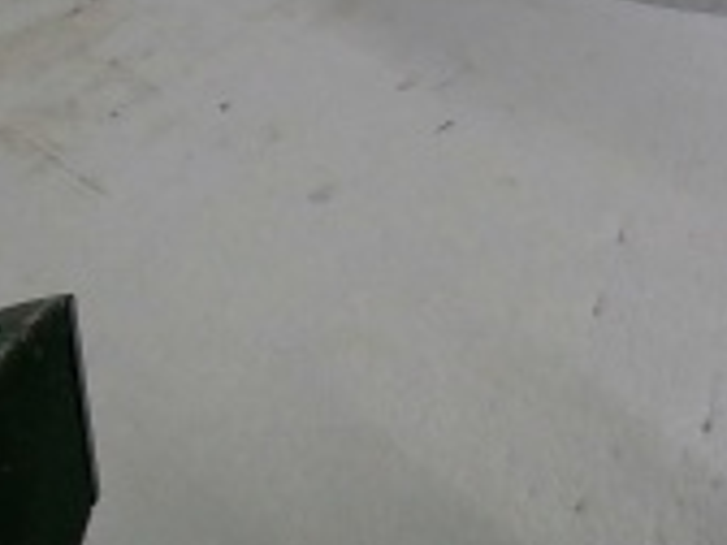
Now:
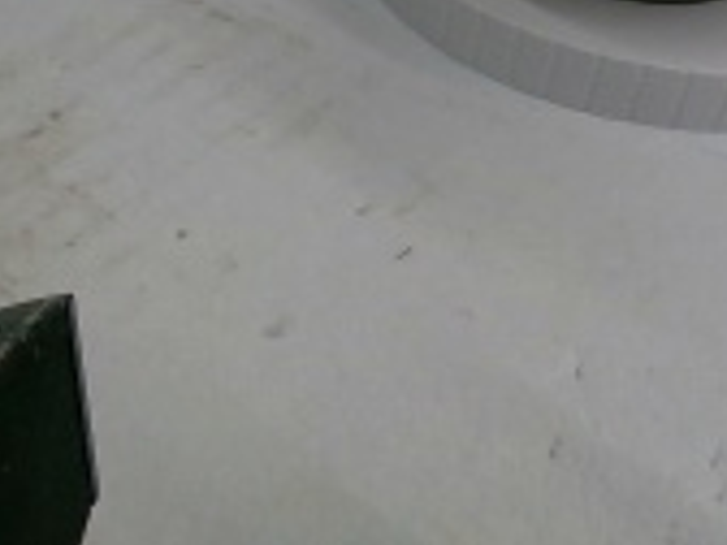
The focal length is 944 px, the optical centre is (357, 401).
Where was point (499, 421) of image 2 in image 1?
[544, 280]
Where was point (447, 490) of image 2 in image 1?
[495, 342]
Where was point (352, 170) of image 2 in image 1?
[392, 48]
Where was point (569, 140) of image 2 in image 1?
[607, 22]
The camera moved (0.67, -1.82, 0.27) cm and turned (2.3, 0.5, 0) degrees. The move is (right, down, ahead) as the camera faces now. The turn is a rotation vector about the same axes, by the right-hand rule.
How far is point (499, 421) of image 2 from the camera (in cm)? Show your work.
Same point in image 1: (544, 280)
Lens distortion: small
With the camera's turn undone = (544, 280) rotated by (-2.3, -0.5, 0) degrees = (535, 319)
Shift in y = 319 - 421 = -102 px
Pixels from centre = 319 - 401 = -82 px
Depth = (focal length * move down - pixels from centre * move ahead) / shift = (944 * (-1.82) - (-82) * 0.27) / (-102) = (-1718.08 - (-22.14)) / (-102) = -1695.94 / (-102) = 16.6 cm
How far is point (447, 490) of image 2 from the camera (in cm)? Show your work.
Same point in image 1: (495, 342)
Lens distortion: small
With the camera's turn undone = (495, 342) rotated by (-2.3, -0.5, 0) degrees = (486, 380)
Shift in y = 380 - 490 = -110 px
Pixels from centre = 380 - 401 = -21 px
Depth = (focal length * move down - pixels from centre * move ahead) / shift = (944 * (-1.82) - (-21) * 0.27) / (-110) = (-1718.08 - (-5.67)) / (-110) = -1712.41 / (-110) = 15.6 cm
